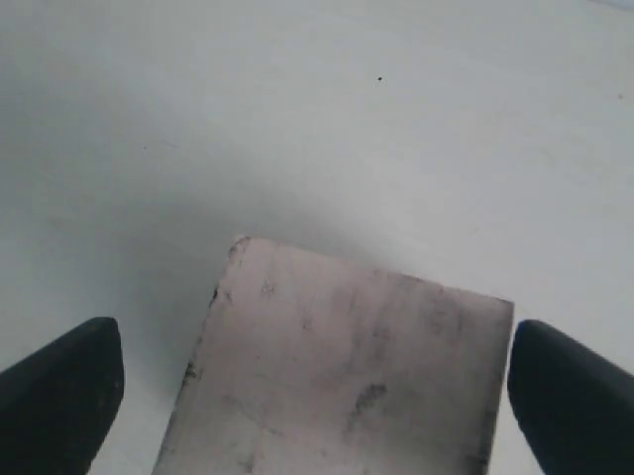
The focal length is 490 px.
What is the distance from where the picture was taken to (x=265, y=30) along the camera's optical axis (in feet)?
0.861

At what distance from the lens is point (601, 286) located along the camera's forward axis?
201 mm

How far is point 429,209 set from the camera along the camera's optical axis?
221mm

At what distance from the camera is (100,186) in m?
0.248

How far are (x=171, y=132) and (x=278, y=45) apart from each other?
7.2 cm

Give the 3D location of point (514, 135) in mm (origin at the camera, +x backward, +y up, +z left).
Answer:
(-227, 39, -92)

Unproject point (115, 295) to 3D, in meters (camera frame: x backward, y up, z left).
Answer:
(-0.227, -0.036, 0.092)

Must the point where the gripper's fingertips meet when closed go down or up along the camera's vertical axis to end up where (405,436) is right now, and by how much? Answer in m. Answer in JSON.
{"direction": "down", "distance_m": 0.021}

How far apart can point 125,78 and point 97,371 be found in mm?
202

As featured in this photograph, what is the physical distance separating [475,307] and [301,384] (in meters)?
0.049

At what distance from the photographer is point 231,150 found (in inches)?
9.60

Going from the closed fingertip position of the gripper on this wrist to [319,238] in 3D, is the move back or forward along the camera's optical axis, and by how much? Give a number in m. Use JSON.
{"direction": "forward", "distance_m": 0.104}

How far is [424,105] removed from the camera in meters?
0.236

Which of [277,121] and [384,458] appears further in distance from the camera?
[277,121]

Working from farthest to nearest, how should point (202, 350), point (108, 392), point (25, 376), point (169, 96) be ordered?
point (169, 96) → point (202, 350) → point (108, 392) → point (25, 376)

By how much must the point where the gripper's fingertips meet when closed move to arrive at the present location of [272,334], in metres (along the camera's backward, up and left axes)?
(-0.011, 0.000, 0.011)

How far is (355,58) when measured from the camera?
0.249 metres

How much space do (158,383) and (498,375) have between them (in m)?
0.148

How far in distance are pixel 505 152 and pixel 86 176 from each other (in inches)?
8.11

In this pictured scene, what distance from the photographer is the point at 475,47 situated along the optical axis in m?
0.244

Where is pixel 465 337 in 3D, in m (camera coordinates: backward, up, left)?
(-0.124, -0.030, -0.038)

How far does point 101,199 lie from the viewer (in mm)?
245

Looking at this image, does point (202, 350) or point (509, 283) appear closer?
point (202, 350)

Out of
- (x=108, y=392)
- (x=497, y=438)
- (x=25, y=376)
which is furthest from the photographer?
(x=497, y=438)

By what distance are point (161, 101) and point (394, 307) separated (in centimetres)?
18.6

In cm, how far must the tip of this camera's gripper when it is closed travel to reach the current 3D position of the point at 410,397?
2.7

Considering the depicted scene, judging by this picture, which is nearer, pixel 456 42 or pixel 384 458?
pixel 384 458
